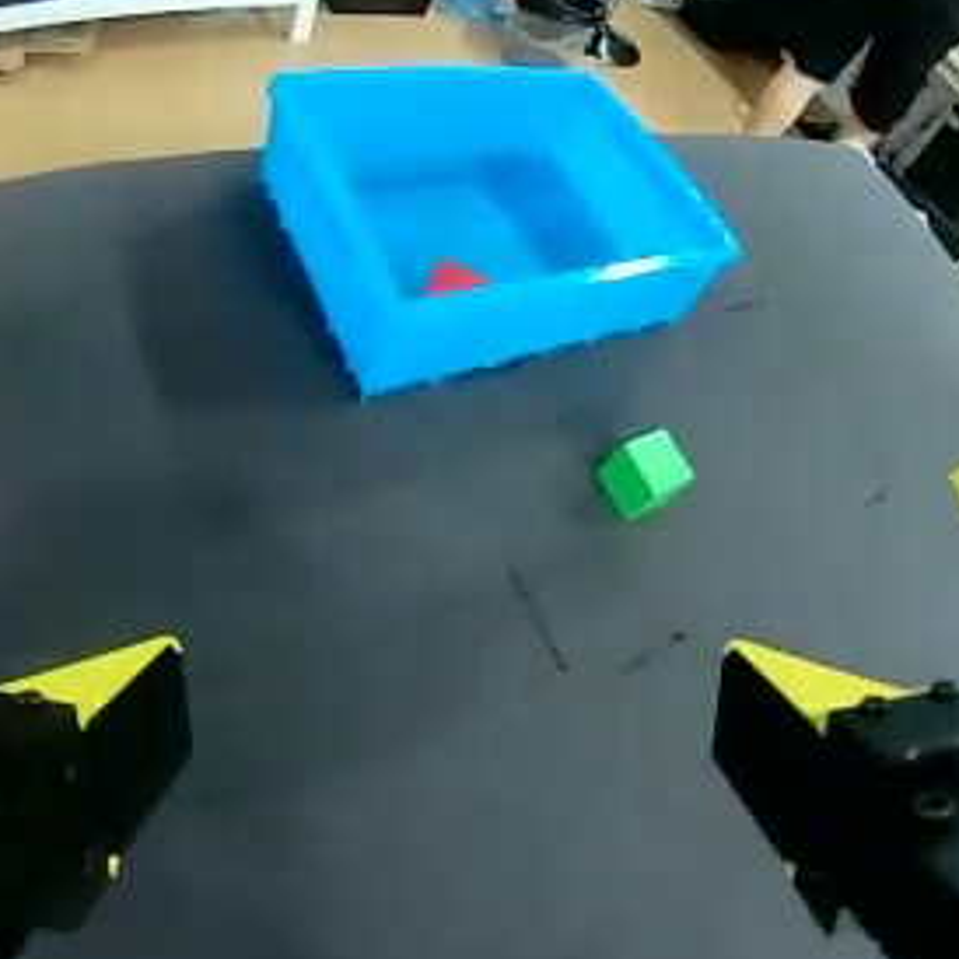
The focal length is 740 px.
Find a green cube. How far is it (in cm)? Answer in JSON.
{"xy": [645, 470], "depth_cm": 33.5}
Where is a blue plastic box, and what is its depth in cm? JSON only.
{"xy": [523, 176], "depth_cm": 47.4}
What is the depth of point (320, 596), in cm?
28.3
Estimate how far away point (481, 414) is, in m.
0.359
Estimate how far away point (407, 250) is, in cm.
40.2
